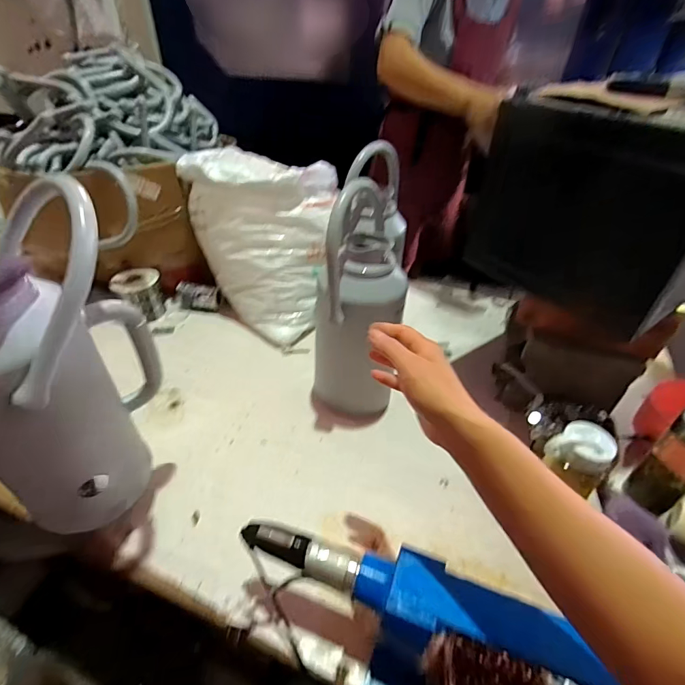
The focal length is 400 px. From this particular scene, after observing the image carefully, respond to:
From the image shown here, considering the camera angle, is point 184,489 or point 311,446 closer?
point 184,489

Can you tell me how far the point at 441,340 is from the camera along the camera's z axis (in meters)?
1.032

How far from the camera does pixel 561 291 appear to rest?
693mm

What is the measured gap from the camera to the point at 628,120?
1.731 ft

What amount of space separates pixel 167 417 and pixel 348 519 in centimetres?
41.4

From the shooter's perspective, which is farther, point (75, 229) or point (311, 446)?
point (311, 446)

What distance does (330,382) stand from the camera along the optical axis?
813mm

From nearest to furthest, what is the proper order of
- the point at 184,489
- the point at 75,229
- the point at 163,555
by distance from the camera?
the point at 75,229, the point at 163,555, the point at 184,489

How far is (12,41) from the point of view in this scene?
1765mm

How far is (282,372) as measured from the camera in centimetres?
91.9

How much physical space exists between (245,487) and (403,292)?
0.434 metres

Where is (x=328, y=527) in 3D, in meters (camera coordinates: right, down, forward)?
(-0.023, 0.299, 0.637)

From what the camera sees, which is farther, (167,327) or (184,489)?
(167,327)

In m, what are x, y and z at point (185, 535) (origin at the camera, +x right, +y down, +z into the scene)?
(-0.245, 0.302, 0.610)

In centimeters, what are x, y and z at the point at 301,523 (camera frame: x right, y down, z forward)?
(-6.7, 29.8, 64.7)

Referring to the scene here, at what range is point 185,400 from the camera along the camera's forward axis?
830mm

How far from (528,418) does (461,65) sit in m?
0.984

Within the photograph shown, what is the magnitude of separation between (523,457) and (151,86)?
129.1 centimetres

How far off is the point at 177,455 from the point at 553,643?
61.3 cm

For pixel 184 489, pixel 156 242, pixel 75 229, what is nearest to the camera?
pixel 75 229

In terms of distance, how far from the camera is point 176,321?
1.048 metres

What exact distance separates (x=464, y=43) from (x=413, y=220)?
49.0 cm

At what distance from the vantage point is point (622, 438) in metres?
0.773
